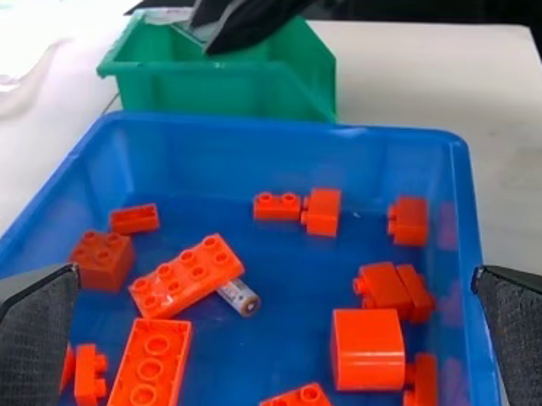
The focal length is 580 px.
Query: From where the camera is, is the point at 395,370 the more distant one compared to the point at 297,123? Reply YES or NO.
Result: NO
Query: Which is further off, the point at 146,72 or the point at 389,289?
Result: point at 146,72
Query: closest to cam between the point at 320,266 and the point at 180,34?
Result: point at 320,266
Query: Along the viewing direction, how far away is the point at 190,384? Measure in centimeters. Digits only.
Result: 27.2
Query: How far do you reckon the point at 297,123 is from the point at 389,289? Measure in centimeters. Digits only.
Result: 12.4
